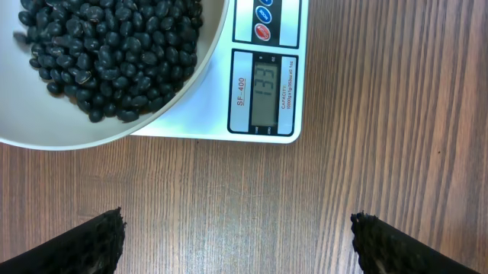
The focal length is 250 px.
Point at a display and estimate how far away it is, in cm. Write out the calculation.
Location: (264, 93)
Edges: (263, 126), (265, 63)
Apparent span = √((265 - 263)² + (126 - 63)²) = 63 px
Real span ≈ 5.1 cm
Depth = focal length · real span / apparent span = 250 · 5.1 / 63 = 20.2 cm
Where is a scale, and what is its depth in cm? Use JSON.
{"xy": [242, 107], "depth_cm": 20.0}
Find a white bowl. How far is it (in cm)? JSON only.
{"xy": [44, 124], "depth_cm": 14.4}
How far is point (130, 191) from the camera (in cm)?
22.0
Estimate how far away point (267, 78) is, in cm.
20.2
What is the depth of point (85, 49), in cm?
16.2
